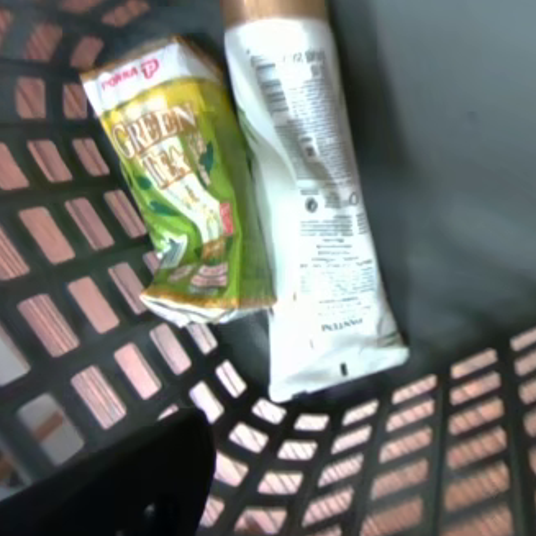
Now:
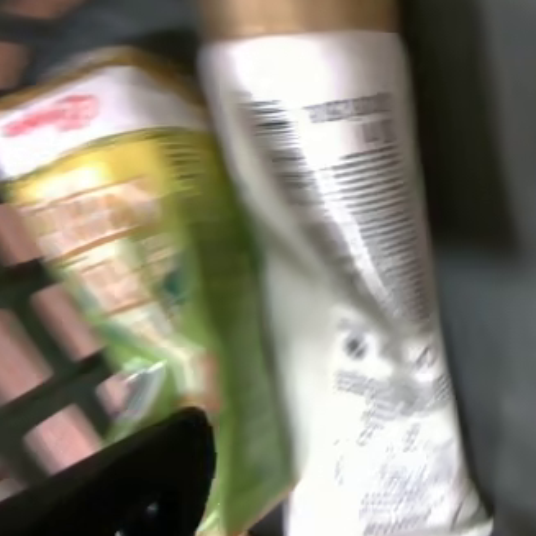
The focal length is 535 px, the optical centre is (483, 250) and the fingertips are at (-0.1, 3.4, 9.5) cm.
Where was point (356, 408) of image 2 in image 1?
[312, 244]
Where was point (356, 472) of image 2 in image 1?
[313, 286]
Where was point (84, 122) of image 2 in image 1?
[152, 74]
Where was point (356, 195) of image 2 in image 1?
[308, 103]
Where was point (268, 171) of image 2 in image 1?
[260, 94]
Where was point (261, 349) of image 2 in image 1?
[255, 210]
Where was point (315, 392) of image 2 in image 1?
[287, 238]
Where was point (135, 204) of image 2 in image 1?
[182, 117]
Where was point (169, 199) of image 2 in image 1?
[202, 114]
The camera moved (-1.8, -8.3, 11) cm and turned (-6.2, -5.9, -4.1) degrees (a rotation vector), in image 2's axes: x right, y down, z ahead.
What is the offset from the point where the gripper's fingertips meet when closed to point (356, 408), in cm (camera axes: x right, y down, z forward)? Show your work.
Match in image 1: (312, 244)
Lens distortion: small
Corrected for the turn = (312, 244) rotated by (6.2, 5.9, 4.1) degrees = (373, 177)
Disparity in y = 177 - 408 = -231 px
Pixels from centre = 177 - 250 = -73 px
Depth = (focal length * move down - pixels from centre * move ahead) / disparity = (535 * (-8.3) - (-73) * 11) / (-231) = (-4440.5 - (-803)) / (-231) = -3637.5 / (-231) = 15.7 cm
Right of the camera = (x - centre x) * depth / focal length = (356 - 483) * 15.7 / 535 = -3.7 cm
Down from the camera = (y - centre y) * depth / focal length = (408 - 250) * 15.7 / 535 = 4.6 cm
From the fingertips = (right, down, depth) - fingertips = (-3.7, 4.6, 15.7) - (-0.1, 3.4, 9.5) = (-3.6, 1.2, 6.2) cm
Is that point where the fingertips would close? no
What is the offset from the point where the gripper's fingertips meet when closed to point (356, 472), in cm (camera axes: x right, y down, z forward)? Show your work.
Match in image 1: (313, 286)
Lens distortion: small
Corrected for the turn = (313, 286) rotated by (6.2, 5.9, 4.1) degrees = (372, 218)
Disparity in y = 218 - 472 = -254 px
Pixels from centre = 218 - 250 = -32 px
Depth = (focal length * move down - pixels from centre * move ahead) / disparity = (535 * (-8.3) - (-32) * 11) / (-254) = (-4440.5 - (-352)) / (-254) = -4088.5 / (-254) = 16.1 cm
Right of the camera = (x - centre x) * depth / focal length = (356 - 483) * 16.1 / 535 = -3.8 cm
Down from the camera = (y - centre y) * depth / focal length = (472 - 250) * 16.1 / 535 = 6.7 cm
From the fingertips = (right, down, depth) - fingertips = (-3.8, 6.7, 16.1) - (-0.1, 3.4, 9.5) = (-3.7, 3.3, 6.6) cm
Is that point where the fingertips would close? no
